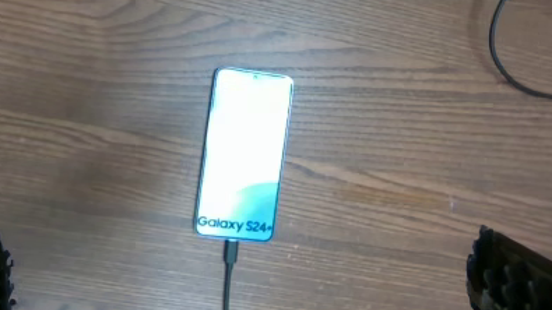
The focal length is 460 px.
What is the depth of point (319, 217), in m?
0.444
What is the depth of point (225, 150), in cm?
42.3
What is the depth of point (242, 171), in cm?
42.5
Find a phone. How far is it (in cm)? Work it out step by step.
Location: (245, 145)
Opposite edges: (232, 239), (255, 72)
Apparent span = sqrt((255 - 232)^2 + (239 - 72)^2) = 169 px
Real span: about 15.7 cm
Depth = focal length * real span / apparent span = 460 * 15.7 / 169 = 42.7 cm
